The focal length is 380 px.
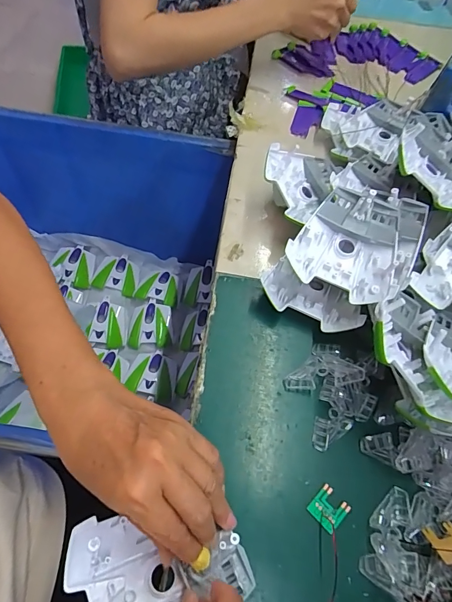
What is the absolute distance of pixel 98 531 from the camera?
0.251 m

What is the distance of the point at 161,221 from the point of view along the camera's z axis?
2.402 feet

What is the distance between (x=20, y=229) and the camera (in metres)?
0.306

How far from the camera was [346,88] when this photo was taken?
1.883 ft

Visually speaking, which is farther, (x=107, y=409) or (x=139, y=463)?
(x=107, y=409)

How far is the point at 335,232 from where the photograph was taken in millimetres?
372

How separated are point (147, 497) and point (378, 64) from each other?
0.731 metres

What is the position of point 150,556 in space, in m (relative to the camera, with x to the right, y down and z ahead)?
(-0.053, 0.178, 0.260)

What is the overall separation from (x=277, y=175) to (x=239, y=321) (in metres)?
0.168

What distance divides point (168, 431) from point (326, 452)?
0.150m

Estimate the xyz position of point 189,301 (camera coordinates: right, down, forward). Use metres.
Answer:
(-0.078, 0.001, 0.805)

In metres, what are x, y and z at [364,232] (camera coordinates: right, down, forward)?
(0.133, -0.066, 0.364)

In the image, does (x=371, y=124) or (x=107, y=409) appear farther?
(x=371, y=124)

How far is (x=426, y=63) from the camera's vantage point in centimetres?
65.1

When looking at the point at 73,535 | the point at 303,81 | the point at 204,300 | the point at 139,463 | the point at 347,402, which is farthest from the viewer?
the point at 204,300

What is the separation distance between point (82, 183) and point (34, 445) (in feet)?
1.627

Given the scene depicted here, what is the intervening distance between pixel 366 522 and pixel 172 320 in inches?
21.10

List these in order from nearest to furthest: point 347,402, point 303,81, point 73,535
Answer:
point 73,535 → point 347,402 → point 303,81

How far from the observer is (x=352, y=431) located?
1.062ft

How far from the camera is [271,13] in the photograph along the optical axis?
0.509 m

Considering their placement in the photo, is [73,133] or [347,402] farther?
[73,133]

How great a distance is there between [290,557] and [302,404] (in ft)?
0.376

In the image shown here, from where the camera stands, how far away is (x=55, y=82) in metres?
1.847
